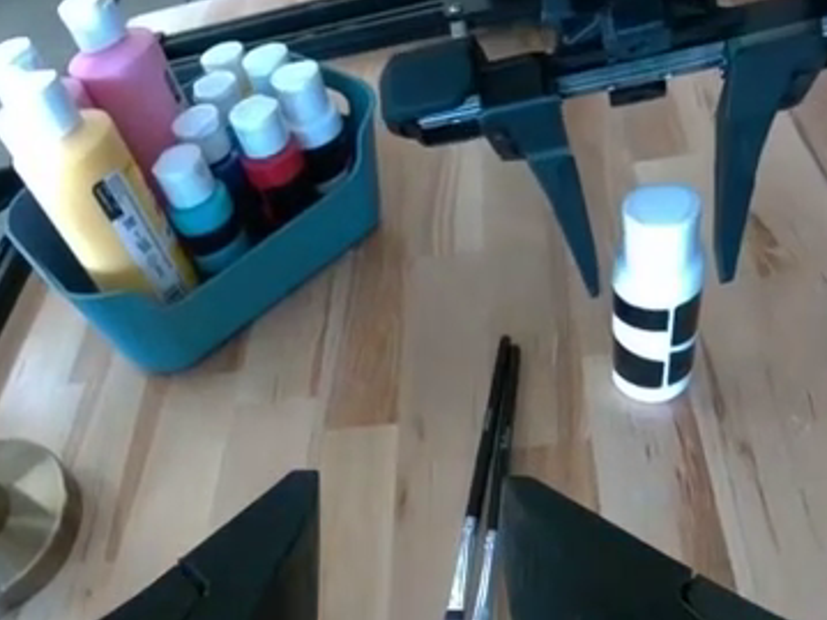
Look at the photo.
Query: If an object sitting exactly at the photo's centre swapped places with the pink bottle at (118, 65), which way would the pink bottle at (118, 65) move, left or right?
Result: right
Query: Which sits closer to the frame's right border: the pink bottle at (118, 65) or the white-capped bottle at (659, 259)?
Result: the white-capped bottle
